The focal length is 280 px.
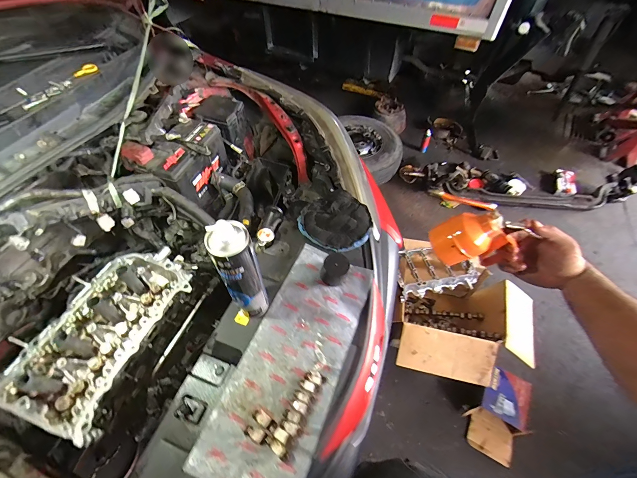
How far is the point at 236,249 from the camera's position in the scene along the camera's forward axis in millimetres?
424

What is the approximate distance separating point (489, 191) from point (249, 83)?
1.816 meters

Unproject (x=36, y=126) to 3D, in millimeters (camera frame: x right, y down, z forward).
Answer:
(-638, -254, 641)

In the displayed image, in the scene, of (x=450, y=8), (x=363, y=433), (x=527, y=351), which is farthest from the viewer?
(x=450, y=8)

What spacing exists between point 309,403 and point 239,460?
140 millimetres

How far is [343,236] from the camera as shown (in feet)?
2.367

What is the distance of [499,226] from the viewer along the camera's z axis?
1.411 ft

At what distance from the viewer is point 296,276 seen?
0.652 metres

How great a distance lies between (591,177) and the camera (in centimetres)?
205.2

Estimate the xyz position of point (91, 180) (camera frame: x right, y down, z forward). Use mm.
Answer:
(-747, -194, 934)

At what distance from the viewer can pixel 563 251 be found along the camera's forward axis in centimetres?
42.8

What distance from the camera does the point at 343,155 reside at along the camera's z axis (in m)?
0.888

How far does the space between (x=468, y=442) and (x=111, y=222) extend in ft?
5.128

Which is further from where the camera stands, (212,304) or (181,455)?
(212,304)

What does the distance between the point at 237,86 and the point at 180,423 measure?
3.272ft

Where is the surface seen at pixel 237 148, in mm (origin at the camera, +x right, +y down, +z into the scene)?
(-274, -305, 958)

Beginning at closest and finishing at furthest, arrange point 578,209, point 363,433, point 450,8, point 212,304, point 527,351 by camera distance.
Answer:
point 363,433 → point 212,304 → point 527,351 → point 450,8 → point 578,209

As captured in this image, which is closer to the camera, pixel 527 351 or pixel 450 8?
pixel 527 351

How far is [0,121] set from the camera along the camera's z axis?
618 mm

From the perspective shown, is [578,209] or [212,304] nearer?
[212,304]

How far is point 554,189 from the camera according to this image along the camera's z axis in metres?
2.014

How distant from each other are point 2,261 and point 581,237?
9.146ft

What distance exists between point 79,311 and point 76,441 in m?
0.268
